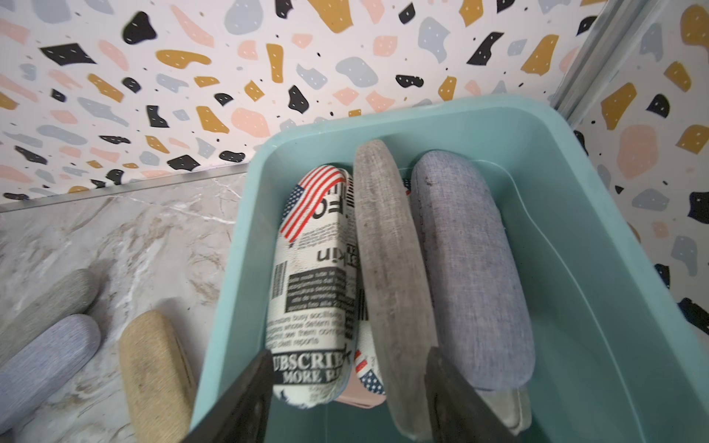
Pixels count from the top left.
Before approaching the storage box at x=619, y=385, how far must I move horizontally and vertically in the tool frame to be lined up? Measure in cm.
13.5 cm right; 3.7 cm down
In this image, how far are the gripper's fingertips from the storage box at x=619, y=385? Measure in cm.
14.0 cm
